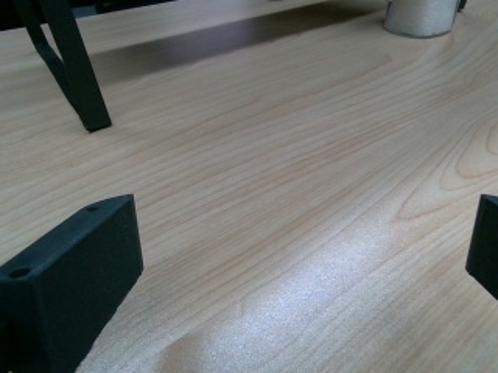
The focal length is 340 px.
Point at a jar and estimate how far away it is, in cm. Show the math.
Location: (420, 16)
Edges: (385, 19), (453, 19)
Span in pixels = 453 - 385 = 68 px
Real span: about 8.5 cm
Depth = focal length * real span / span in pixels = 340 * 8.5 / 68 = 42.5 cm
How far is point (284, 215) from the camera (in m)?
0.20
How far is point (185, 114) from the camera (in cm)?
29.9
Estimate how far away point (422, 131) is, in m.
0.27
